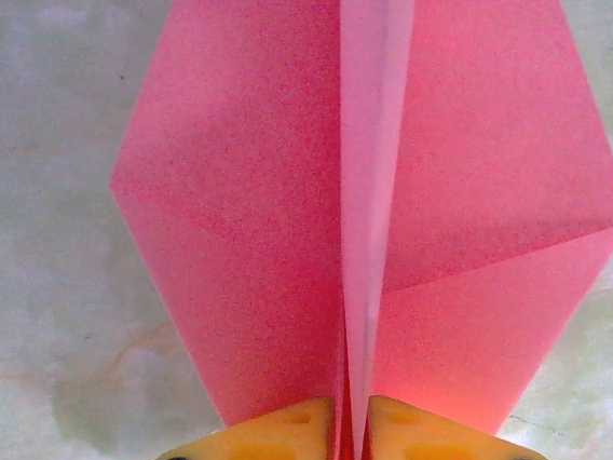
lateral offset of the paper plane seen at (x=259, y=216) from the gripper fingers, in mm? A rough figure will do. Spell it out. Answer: Left by twenty millimetres
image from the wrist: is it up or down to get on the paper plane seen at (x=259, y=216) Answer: Up
